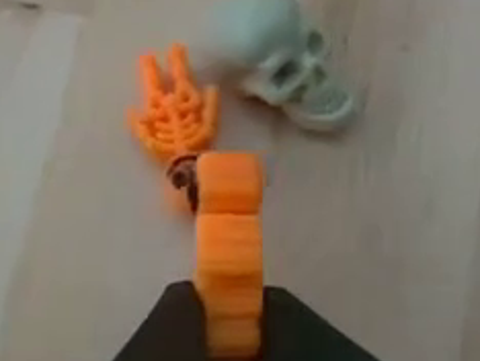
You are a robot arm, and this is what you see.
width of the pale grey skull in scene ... 2 centimeters.
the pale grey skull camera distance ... 13 centimeters.
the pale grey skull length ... 3 centimeters.
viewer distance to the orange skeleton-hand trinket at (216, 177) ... 11 centimeters.
